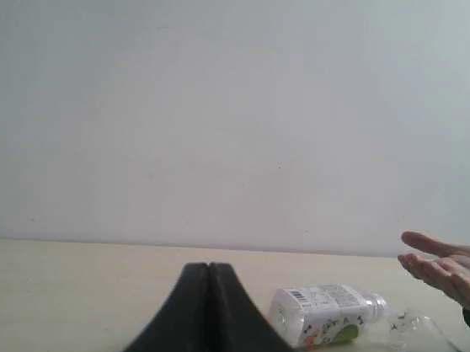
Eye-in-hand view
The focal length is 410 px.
remaining stroke from the gripper tips to the squarish white-labelled bottle at [323, 312]: 32.0 cm.
the squarish white-labelled bottle at [323, 312] vertical misalignment, end effector frame: 25.5 cm down.
the squarish white-labelled bottle at [323, 312] left/right of gripper: Right.
